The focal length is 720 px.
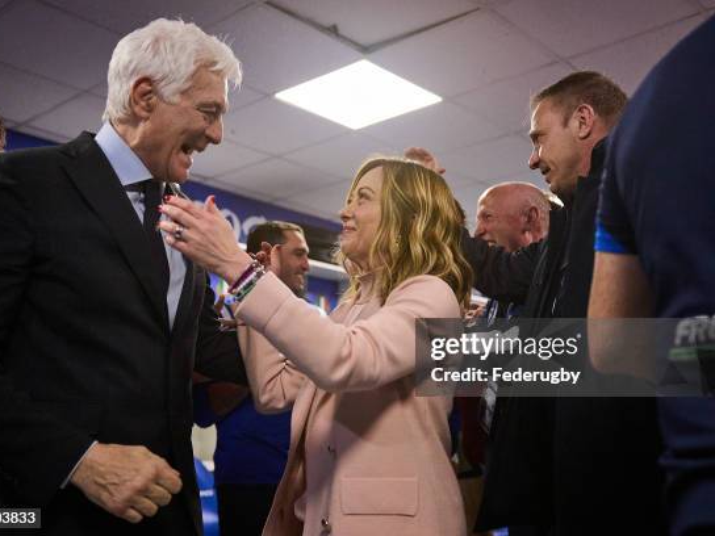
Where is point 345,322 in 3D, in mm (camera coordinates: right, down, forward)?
(-28, 123, 1627)

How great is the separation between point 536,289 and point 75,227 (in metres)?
0.95

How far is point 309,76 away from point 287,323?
11.0ft

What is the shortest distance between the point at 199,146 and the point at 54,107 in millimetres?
3642

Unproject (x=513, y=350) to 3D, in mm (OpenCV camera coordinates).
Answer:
(344, 182, 1605)

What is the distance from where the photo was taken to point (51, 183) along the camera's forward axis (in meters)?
1.26

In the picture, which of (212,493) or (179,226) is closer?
(179,226)

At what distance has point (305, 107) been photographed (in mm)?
4799

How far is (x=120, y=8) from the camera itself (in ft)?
11.6

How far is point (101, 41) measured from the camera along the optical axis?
3.86 meters

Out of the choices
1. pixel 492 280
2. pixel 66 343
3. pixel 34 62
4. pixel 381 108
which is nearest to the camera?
pixel 66 343

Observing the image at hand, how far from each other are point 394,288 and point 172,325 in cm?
46

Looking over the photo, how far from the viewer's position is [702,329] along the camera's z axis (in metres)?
0.56

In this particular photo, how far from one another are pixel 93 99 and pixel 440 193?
362 centimetres

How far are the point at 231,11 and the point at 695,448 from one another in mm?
3474

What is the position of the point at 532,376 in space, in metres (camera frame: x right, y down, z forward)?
(0.34, 0.21, 1.41)

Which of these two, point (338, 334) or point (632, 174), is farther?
point (338, 334)

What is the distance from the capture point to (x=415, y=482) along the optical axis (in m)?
1.33

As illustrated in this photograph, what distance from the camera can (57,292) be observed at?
1.22 metres

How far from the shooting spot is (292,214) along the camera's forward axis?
7.25 m

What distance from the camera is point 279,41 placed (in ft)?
12.8

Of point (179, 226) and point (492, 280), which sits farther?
point (492, 280)

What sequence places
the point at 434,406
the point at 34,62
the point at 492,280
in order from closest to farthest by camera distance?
1. the point at 434,406
2. the point at 492,280
3. the point at 34,62
